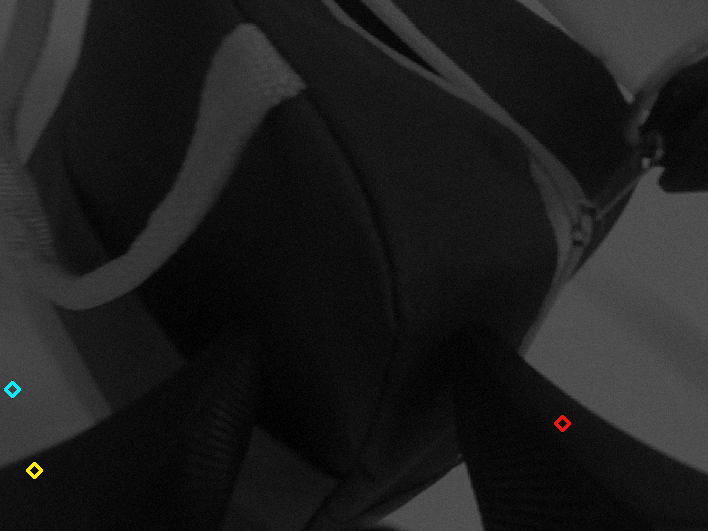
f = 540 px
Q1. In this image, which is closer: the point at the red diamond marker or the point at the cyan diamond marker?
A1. The point at the red diamond marker, it seems.

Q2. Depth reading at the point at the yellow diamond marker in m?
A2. Around 0.068 m.

